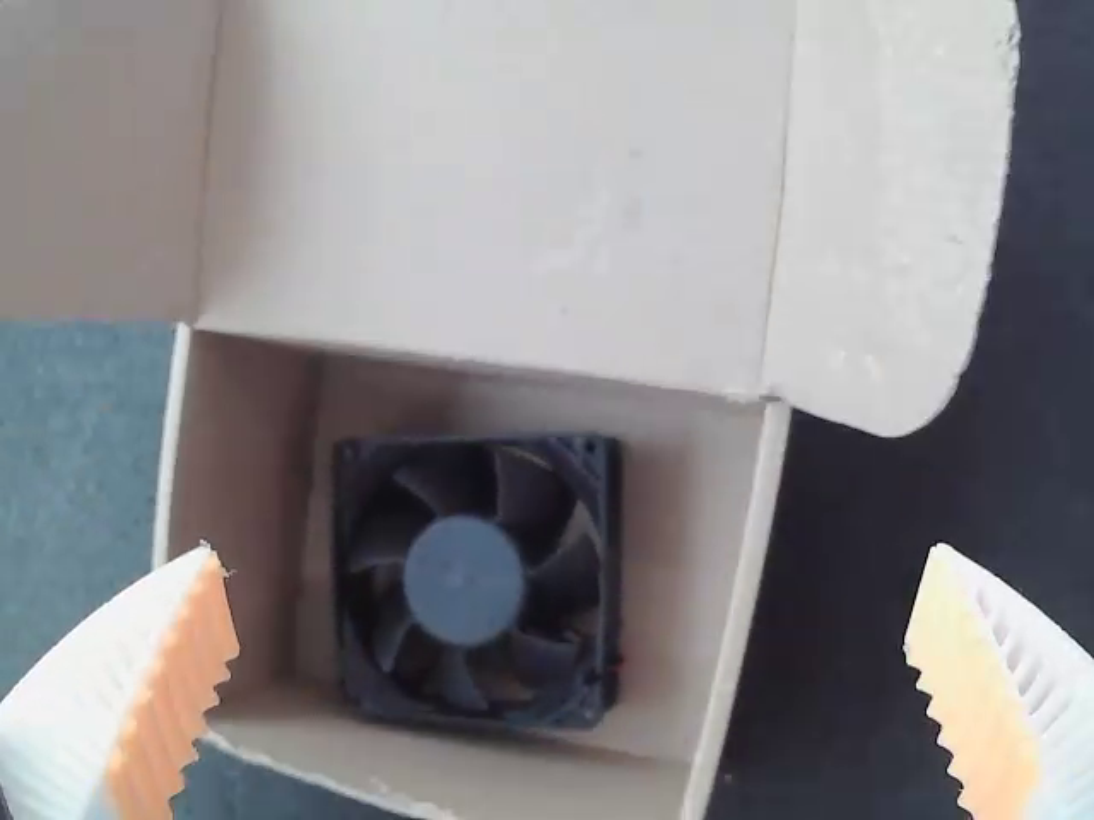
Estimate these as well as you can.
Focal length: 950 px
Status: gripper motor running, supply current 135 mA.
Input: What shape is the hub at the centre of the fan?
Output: Round, like a disc
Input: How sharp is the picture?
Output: Somewhat soft and blurry
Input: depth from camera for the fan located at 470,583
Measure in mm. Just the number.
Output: 303
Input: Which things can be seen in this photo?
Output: A dark cooling fan, an open cardboard box and two ridged gripper fingers are in view.
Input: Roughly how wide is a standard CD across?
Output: A standard CD is about 12 centimetres across.
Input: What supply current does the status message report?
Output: The reported supply current is 135 mA.
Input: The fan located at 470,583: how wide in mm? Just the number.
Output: 95
